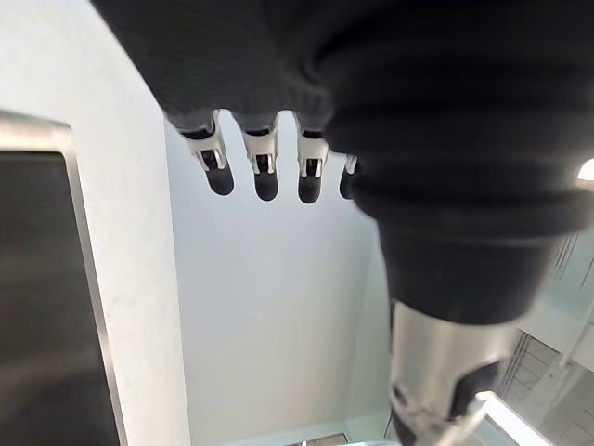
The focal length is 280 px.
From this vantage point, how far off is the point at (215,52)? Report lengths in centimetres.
6 cm.
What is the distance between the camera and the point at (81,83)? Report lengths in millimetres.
305 mm.
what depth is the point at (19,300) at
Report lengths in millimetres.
228 mm.
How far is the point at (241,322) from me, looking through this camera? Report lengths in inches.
43 in.
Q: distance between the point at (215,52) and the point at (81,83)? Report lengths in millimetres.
351 mm.
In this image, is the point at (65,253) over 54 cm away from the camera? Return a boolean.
False
